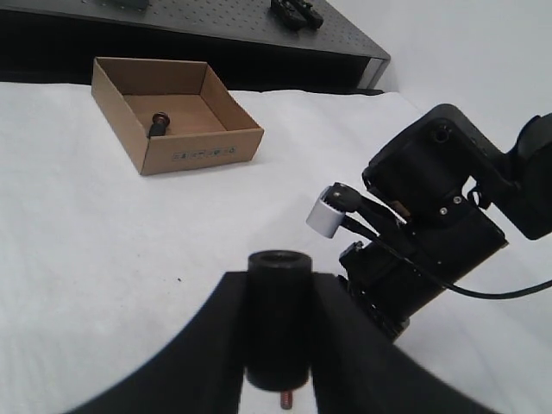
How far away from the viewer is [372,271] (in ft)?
1.024

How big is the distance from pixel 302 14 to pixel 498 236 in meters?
0.666

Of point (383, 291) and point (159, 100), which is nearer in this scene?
point (383, 291)

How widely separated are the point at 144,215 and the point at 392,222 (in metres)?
0.234

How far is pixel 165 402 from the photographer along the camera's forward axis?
0.061 meters

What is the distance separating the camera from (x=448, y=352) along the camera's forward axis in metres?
0.430

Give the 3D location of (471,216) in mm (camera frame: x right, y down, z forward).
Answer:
(126, 18, 279)

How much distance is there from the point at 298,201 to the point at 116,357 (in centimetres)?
27.6

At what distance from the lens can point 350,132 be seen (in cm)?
70.7

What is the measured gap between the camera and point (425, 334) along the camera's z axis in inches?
17.18

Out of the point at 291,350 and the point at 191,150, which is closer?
the point at 291,350

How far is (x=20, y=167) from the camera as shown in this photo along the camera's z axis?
391mm

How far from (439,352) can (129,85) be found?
46.1cm

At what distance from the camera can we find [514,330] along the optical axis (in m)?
0.495

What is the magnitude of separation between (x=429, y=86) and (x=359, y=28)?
9.10 inches

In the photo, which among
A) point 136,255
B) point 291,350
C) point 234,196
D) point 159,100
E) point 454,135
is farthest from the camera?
point 159,100

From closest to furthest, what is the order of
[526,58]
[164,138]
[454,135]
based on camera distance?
[454,135] → [164,138] → [526,58]

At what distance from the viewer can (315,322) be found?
0.104 m

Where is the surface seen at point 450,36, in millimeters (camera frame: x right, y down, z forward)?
(325, -284, 802)

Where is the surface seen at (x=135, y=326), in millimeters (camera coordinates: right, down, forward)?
(-107, 104, 325)

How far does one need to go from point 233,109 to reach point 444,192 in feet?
1.101

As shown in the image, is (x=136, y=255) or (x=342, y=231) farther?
(x=342, y=231)

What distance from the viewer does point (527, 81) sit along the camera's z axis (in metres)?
0.709
